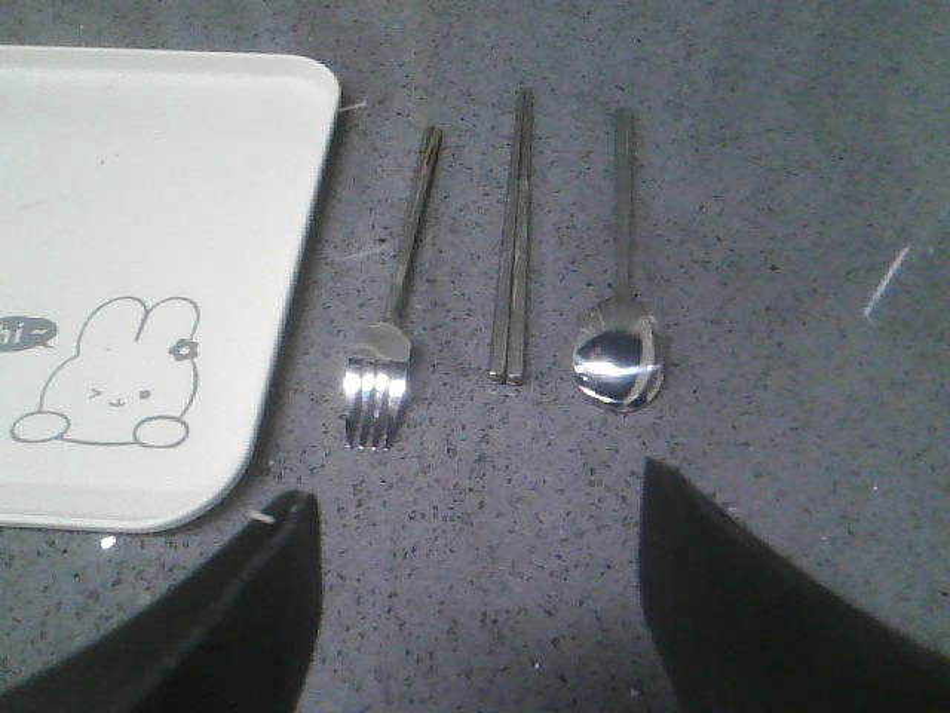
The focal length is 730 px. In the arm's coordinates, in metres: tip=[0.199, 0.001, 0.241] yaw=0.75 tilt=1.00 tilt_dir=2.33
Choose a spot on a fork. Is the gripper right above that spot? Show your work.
Fork: at (389, 334)
Spot straight below the gripper: (502, 707)
Gap right in the picture ~ -0.041 m
Gap up in the picture ~ 0.138 m
Picture right, in the arm's axes = (cos(yaw), sin(yaw)) = (cos(0.75), sin(0.75)) = (0.732, 0.682)
Picture up, in the arm's axes = (-sin(yaw), cos(yaw)) = (-0.682, 0.732)
Move = gap right * picture right + gap up * picture up = -0.041 * (0.732, 0.682) + 0.138 * (-0.682, 0.732) = (-0.124, 0.073) m
New position = tip + move = (0.199, 0.001) + (-0.124, 0.073) = (0.075, 0.074) m
Length of the move = sqrt((-0.124)**2 + 0.073**2) = 0.144 m
Lined up (within 0.02 m)? 0.144 >= 0.02, so no
